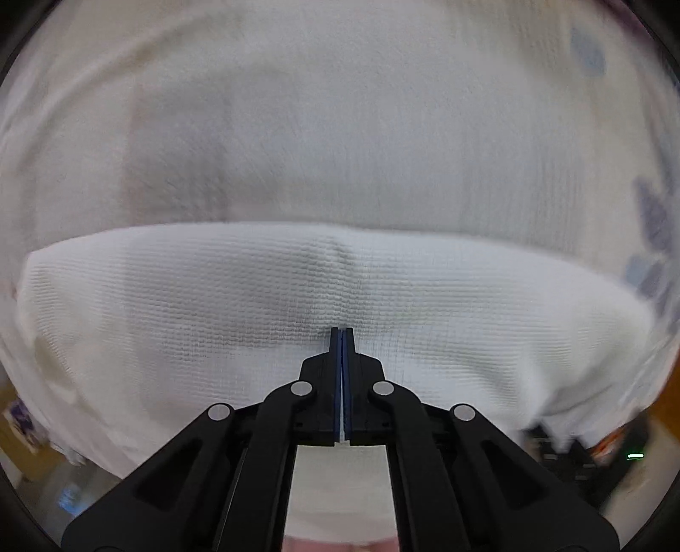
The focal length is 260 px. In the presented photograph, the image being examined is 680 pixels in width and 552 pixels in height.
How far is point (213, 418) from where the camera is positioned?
0.064 metres

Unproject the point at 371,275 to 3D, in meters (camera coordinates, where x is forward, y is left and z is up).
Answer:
(0.123, -0.015, 0.000)

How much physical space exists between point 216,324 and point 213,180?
0.085 metres

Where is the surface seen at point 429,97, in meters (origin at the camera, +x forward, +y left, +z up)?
(0.131, -0.057, 0.113)

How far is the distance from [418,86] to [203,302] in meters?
0.180

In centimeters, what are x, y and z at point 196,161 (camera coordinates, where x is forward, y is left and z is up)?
(13.2, 8.9, 7.0)

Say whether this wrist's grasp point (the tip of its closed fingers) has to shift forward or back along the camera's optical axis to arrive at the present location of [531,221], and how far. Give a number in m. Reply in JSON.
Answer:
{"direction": "forward", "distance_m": 0.030}

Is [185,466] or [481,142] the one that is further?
[481,142]

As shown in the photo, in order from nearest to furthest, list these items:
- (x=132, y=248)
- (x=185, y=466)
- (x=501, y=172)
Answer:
(x=185, y=466) < (x=132, y=248) < (x=501, y=172)

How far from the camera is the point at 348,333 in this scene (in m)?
0.120

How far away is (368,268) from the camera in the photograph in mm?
122

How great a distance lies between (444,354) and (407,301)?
4.1 centimetres

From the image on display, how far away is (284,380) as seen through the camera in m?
0.130

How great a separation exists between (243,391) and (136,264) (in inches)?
3.80

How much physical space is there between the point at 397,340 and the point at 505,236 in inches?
4.56

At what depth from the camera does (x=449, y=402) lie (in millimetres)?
137

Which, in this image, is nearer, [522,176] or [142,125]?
[142,125]

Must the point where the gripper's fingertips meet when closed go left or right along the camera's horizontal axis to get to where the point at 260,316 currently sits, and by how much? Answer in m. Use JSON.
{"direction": "left", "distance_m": 0.039}

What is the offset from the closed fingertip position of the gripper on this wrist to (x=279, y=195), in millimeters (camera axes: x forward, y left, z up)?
(15, 35, 81)

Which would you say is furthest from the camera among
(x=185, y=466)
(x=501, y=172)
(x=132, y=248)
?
(x=501, y=172)

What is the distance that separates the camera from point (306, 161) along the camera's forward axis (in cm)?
14.0

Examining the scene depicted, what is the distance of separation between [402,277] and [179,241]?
11.6 cm

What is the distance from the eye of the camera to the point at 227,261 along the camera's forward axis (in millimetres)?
117

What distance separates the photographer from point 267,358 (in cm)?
12.9

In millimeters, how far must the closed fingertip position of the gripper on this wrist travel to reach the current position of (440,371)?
62

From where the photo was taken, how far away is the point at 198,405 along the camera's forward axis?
0.134 meters
